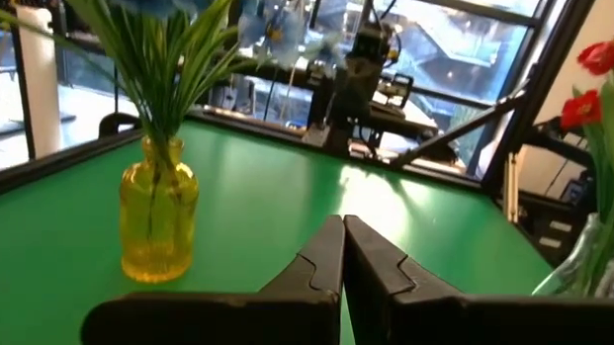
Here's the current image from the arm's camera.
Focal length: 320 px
Along the camera's viewing axis, the yellow vase seen at (157, 215) is 282 mm out.
Along the camera's viewing axis, point (408, 37) is 3145 mm out.
Along the camera's viewing axis, point (469, 175) is 782 mm out.
Along the camera's viewing axis, point (174, 334) is 36 mm out.
Along the camera's viewing axis, point (197, 60) is 239 mm out.
Along the camera's viewing axis, point (453, 116) is 3338 mm out.
